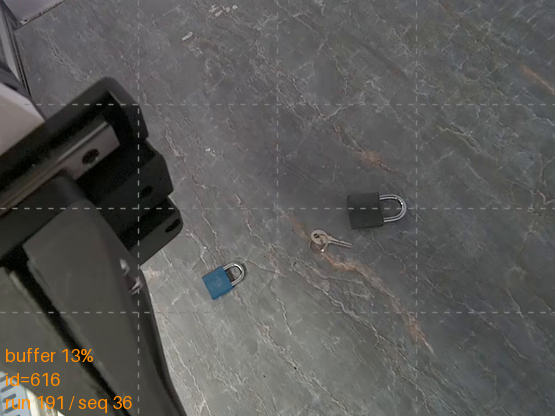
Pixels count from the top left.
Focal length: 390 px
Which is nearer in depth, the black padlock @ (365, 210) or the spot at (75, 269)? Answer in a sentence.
Of the two, the black padlock @ (365, 210) and the spot at (75, 269), the one nearest the camera is the spot at (75, 269).
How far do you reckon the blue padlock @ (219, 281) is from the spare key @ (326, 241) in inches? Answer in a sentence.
A straight line from the blue padlock @ (219, 281) to the spare key @ (326, 241) would be 4.5 inches long.
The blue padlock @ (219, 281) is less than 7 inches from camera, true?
No.
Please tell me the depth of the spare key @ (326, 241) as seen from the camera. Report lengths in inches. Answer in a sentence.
The distance from the camera to the spare key @ (326, 241) comes out to 16.6 inches.
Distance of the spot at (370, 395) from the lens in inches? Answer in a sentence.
The camera is separated from the spot at (370, 395) by 14.8 inches.
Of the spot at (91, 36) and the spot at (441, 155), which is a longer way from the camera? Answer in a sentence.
Between the spot at (91, 36) and the spot at (441, 155), the one lying at greater depth is the spot at (91, 36).
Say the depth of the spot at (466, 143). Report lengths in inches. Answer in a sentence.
The distance from the camera to the spot at (466, 143) is 18.1 inches.
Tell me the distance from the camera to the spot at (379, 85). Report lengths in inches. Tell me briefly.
The spot at (379, 85) sits 19.1 inches from the camera.
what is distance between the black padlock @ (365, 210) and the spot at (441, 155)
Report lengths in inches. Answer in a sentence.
The estimated distance from the spot at (441, 155) to the black padlock @ (365, 210) is 3.7 inches.
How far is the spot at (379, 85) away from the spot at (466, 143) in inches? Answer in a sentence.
The 3D distance between the spot at (379, 85) and the spot at (466, 143) comes to 4.0 inches.
